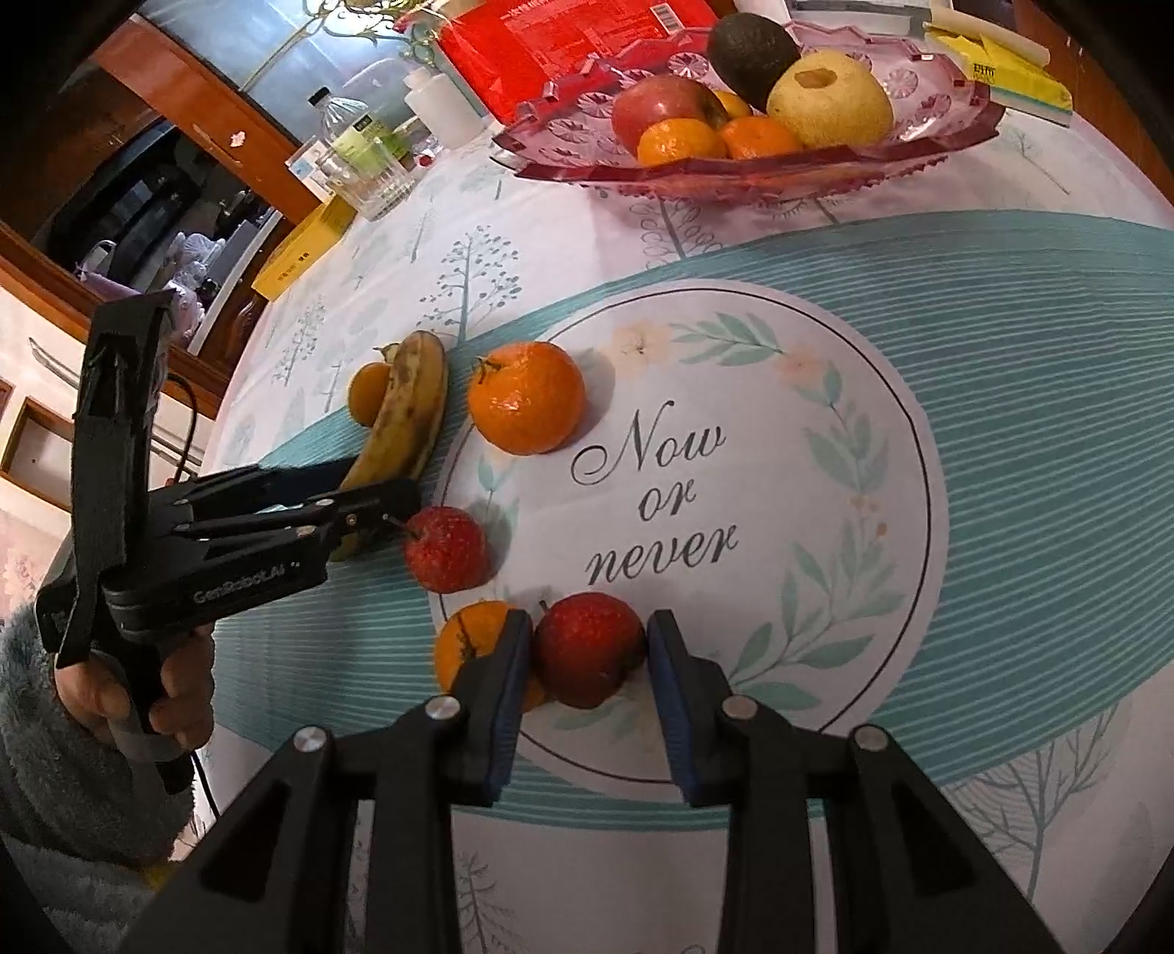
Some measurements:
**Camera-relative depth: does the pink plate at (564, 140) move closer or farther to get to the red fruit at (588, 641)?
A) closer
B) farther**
A) closer

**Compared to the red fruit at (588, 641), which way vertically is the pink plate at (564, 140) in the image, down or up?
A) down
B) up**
B) up

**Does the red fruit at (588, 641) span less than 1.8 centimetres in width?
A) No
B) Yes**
A) No

